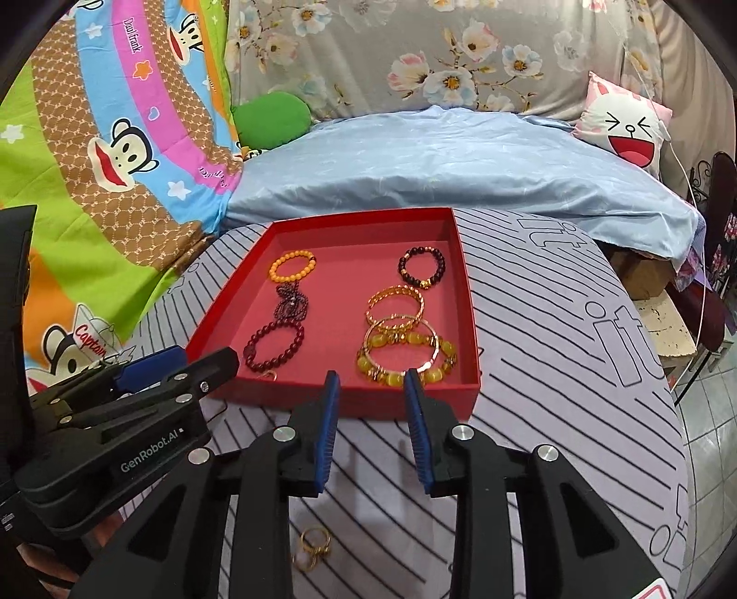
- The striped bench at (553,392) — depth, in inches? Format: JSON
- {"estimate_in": 7.2}
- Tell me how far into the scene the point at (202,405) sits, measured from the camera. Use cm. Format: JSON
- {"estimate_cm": 23.2}
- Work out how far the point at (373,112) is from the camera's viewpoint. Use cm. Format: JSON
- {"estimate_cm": 102.9}
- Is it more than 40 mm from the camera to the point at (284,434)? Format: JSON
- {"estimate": true}
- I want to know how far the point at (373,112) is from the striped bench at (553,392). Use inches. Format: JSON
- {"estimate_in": 49.6}
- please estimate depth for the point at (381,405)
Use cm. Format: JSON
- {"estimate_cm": 18.1}
